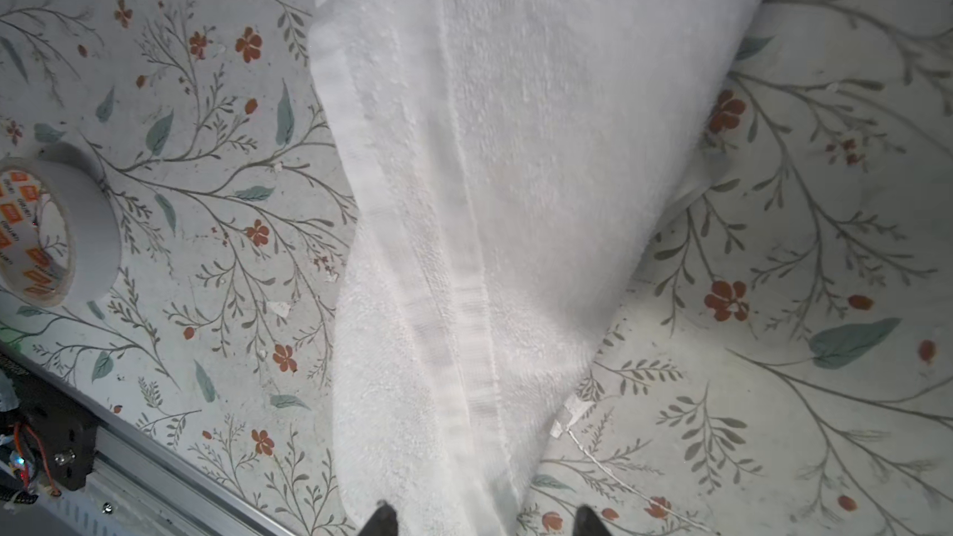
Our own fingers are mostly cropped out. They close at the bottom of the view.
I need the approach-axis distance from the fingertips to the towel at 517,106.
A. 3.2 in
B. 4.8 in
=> A
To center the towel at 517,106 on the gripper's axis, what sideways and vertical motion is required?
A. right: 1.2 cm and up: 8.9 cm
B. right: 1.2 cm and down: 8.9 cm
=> A
